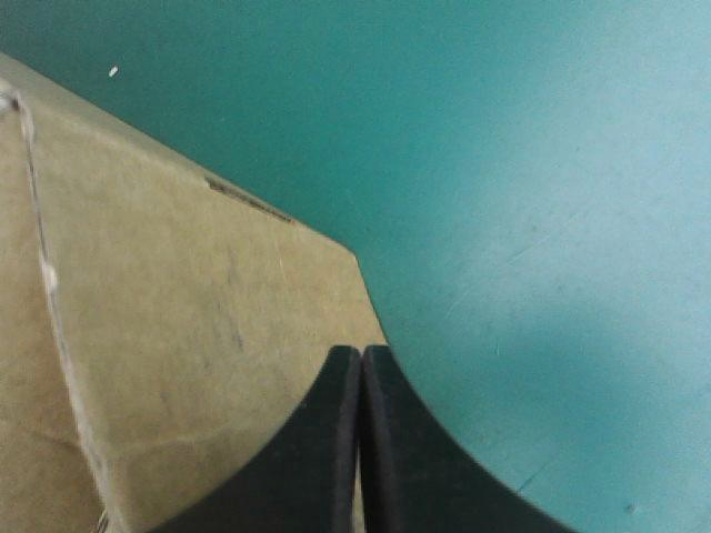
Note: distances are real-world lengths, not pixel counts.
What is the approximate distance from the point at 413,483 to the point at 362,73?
24.2 centimetres

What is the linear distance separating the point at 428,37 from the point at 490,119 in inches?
2.12

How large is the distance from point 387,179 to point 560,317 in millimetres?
102

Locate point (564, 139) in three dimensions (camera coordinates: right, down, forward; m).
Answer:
(0.092, -0.044, 0.242)

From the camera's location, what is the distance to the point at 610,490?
0.219 m

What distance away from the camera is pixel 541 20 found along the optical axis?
252 millimetres

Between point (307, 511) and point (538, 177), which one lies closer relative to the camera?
point (307, 511)

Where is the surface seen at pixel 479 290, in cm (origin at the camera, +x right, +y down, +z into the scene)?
(5.6, 2.2, 24.8)

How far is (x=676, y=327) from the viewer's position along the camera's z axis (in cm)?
21.7

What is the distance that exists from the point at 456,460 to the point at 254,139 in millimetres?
249

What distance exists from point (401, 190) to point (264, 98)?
95mm

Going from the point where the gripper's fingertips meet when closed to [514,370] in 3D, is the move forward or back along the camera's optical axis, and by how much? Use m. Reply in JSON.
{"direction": "forward", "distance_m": 0.115}

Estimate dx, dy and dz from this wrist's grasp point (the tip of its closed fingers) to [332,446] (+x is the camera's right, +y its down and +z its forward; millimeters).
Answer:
(-4, -3, -43)

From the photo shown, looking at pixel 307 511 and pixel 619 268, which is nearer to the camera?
pixel 307 511

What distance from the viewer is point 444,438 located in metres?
0.082

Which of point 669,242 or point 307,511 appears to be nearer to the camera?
point 307,511

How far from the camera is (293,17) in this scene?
300 mm

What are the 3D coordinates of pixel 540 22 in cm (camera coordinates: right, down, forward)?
(8.5, -9.9, 25.2)

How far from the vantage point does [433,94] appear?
0.267 metres

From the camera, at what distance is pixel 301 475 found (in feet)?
0.234

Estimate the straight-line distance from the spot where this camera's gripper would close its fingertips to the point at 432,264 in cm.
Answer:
14.1

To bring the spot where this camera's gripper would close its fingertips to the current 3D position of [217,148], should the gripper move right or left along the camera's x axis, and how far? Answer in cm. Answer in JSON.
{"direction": "left", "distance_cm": 7.8}

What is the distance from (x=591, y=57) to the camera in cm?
24.2

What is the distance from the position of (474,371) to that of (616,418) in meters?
0.057

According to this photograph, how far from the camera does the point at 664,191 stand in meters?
0.224
